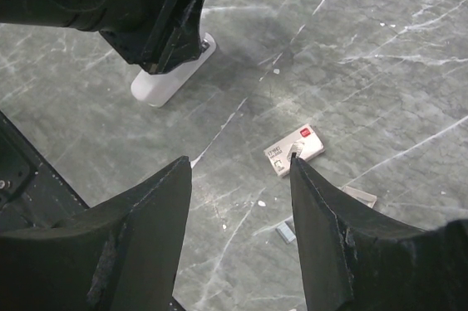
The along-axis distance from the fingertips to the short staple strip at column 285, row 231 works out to 4 cm.
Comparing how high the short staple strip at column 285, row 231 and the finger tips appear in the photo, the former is lower.
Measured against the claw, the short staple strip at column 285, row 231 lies right.
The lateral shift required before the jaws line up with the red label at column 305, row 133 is 6 cm to the right.
